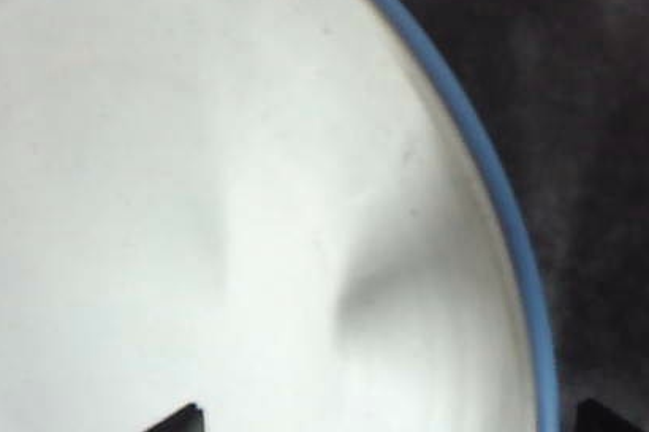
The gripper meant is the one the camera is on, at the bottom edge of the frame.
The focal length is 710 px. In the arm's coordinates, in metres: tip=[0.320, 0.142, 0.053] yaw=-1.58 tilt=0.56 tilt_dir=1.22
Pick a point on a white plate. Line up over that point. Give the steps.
White plate: pixel (176, 176)
Spot straight below the gripper: (436, 394)
Error right in the picture ≈ -0.061 m
Error up in the picture ≈ 0.039 m
Picture right, in the arm's axes = (cos(yaw), sin(yaw)) = (cos(-1.58), sin(-1.58)) = (-0.009, -1.000)
Picture up, in the arm's axes = (-sin(yaw), cos(yaw)) = (1.000, -0.009)
Move = error right × picture right + error up × picture up = -0.061 × (-0.009, -1.000) + 0.039 × (1.000, -0.009) = (0.040, 0.061) m
Goal = tip + move = (0.320, 0.142) + (0.040, 0.061) = (0.360, 0.203) m
Distance to move = √(0.040² + 0.061²) = 0.073 m
Lined up before the move (within 0.02 m)? 0.073 ≥ 0.02, so no
